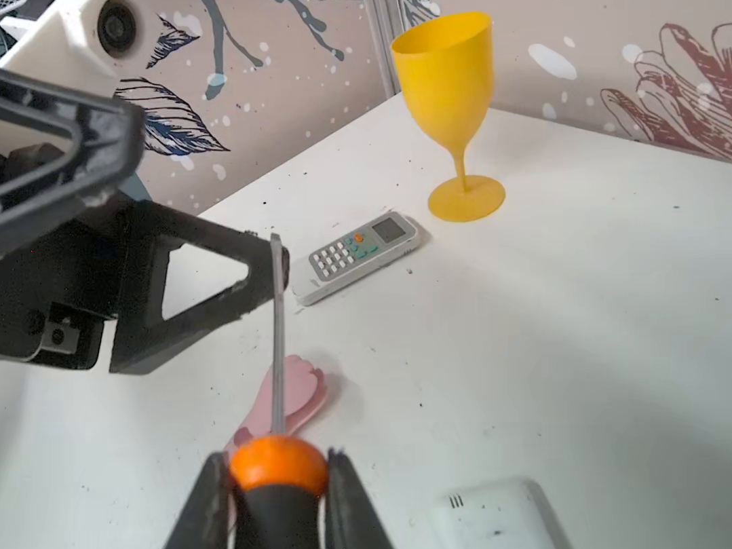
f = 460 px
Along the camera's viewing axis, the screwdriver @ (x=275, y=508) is 3.2 in out.
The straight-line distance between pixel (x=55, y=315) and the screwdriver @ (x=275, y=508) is 5.0 in.
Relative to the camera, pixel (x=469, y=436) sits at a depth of 12.9 in.
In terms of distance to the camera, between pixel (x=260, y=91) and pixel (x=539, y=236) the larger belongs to pixel (x=260, y=91).
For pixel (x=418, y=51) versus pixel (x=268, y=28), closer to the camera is pixel (x=418, y=51).
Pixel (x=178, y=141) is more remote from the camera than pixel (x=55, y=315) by 18.7 in.
